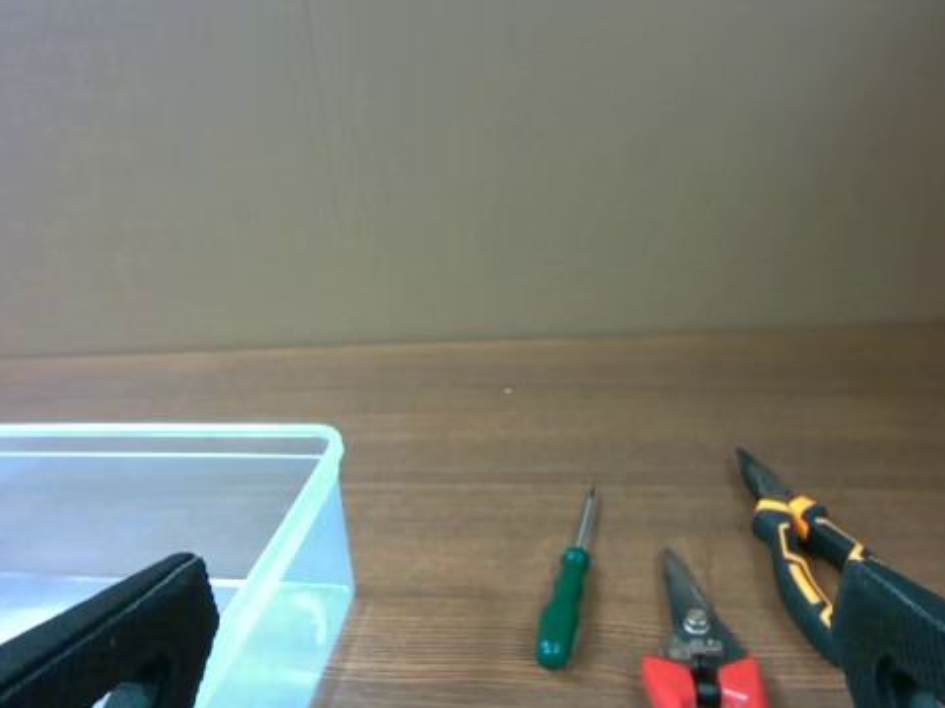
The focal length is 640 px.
State the lateral offset of the screwdriver with respect to the gripper tips.
Answer: 1.5 centimetres right
In the image, to point at the screwdriver, up or down for the end effector?
Answer: down
How much space is there between your fingertips and the container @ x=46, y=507?
Answer: 37.3 centimetres
how far till the fingertips are even with the screwdriver
Answer: 15.5 centimetres
